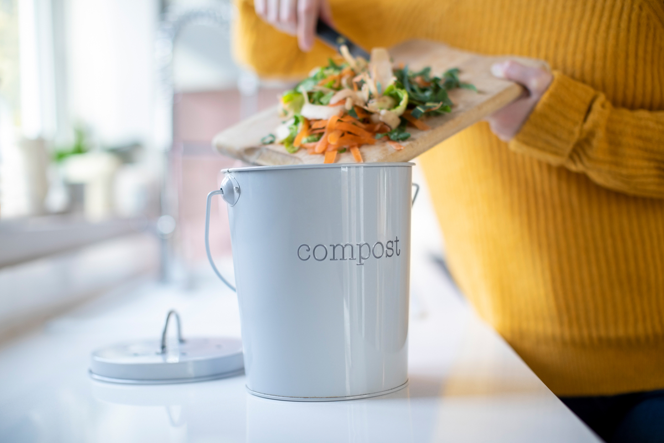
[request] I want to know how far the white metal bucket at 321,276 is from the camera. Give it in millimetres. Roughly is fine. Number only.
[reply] 723
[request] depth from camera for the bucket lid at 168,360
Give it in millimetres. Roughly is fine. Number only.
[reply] 829
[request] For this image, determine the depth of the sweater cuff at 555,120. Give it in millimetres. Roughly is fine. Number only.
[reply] 918
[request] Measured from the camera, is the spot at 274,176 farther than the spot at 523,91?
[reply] no
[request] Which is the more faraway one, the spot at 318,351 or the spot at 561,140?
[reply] spot at 561,140
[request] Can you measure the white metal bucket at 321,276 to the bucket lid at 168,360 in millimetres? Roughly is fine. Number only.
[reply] 219
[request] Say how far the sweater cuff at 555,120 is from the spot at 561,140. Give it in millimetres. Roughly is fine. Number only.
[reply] 28
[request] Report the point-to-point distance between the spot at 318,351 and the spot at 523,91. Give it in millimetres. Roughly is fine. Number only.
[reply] 409
